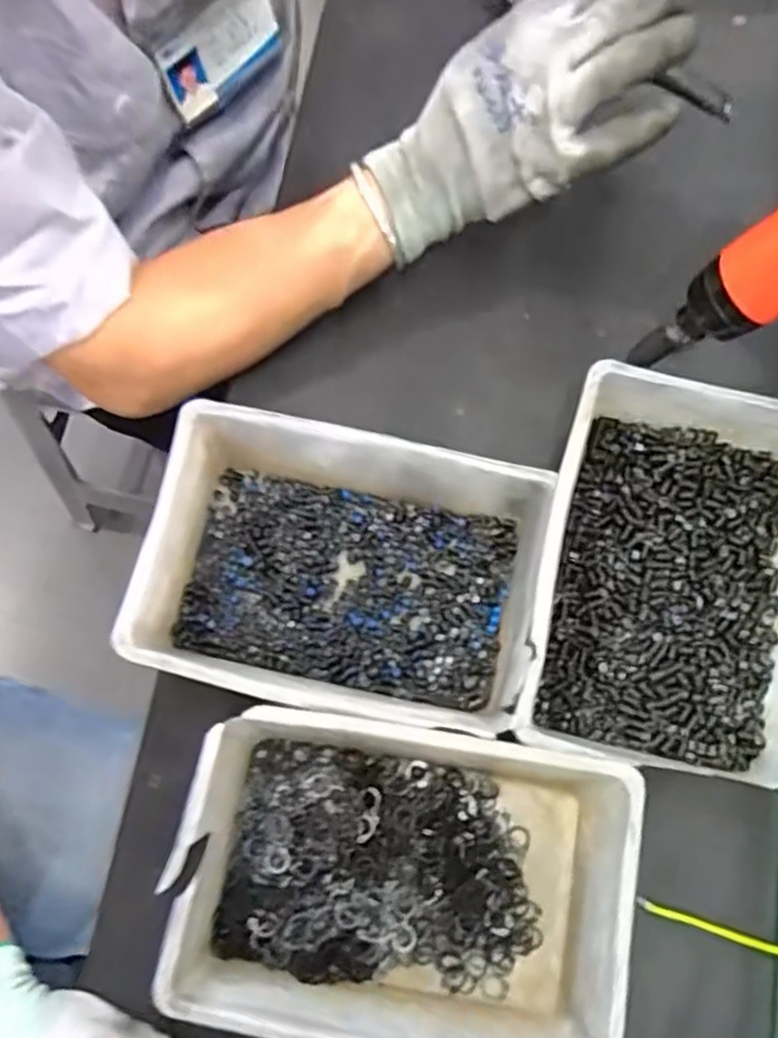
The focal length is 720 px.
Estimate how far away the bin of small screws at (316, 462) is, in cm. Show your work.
Endpoints: (145, 534), (531, 615)
Real size ≈ 21.2 cm
Size in the image = √((531 - 145)² + (615 - 534)²) = 394 px
Depth = focal length · real size / size in the image = 720 · 21.2 / 394 = 38.7 cm
